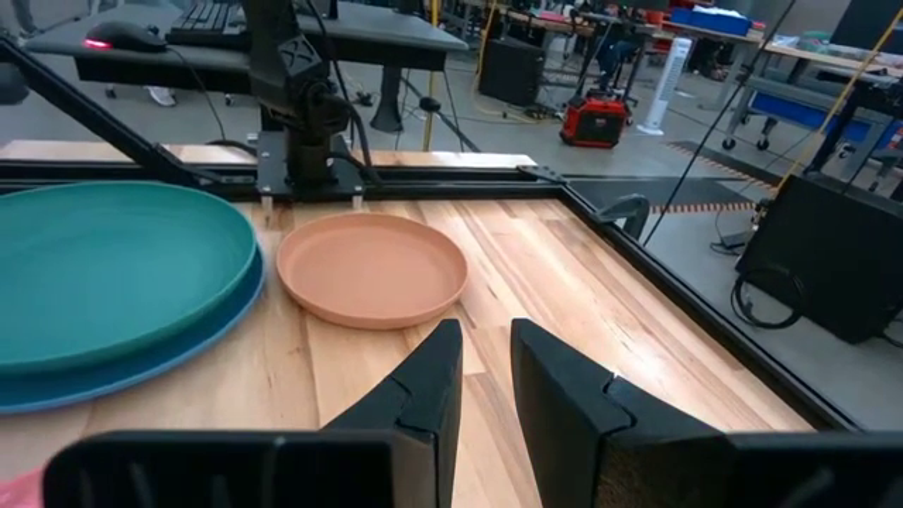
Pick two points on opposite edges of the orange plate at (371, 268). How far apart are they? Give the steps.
Physical size ≈ 18.5 cm
Opposite edges: (278, 271), (466, 271)
Size in pixels = 466 - 278 = 188 px
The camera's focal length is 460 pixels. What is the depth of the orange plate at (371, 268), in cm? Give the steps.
Depth = focal length · physical size / size in pixels = 460 · 18.5 / 188 = 45.3 cm
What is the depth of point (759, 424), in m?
0.37
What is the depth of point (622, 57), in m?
4.13
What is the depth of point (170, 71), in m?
0.82
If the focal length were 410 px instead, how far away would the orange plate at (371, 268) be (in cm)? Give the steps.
Depth = focal length · physical size / size in pixels = 410 · 18.5 / 188 = 40.3 cm
